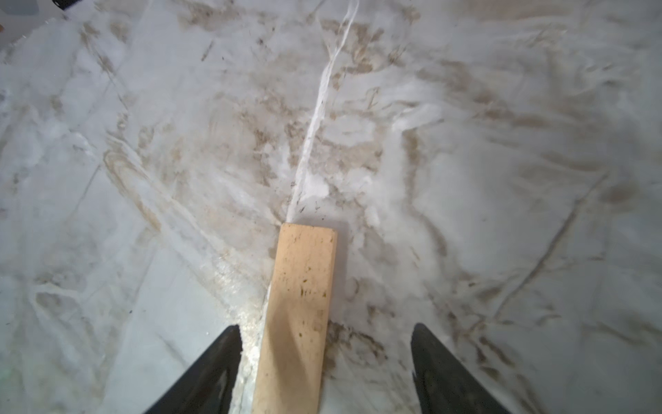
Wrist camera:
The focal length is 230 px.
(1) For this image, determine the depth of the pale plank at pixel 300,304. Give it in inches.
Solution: 4.5
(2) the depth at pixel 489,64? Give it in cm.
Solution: 13.9
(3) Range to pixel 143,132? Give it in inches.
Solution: 6.6
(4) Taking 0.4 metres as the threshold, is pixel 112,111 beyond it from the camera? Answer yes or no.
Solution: No
